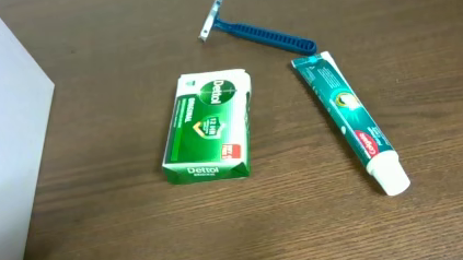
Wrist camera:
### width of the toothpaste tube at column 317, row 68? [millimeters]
Close to 23mm.

